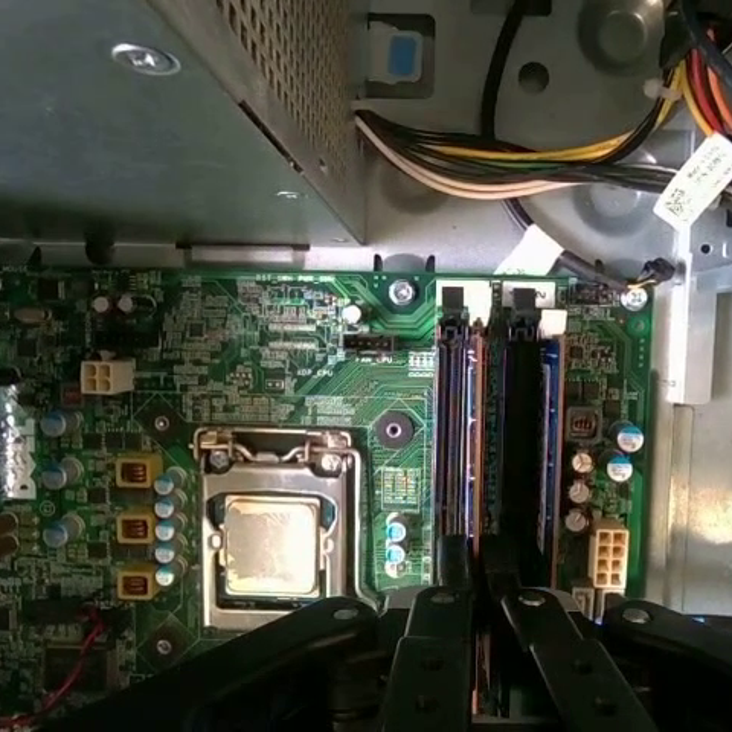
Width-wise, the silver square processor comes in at 3.0 centimeters.
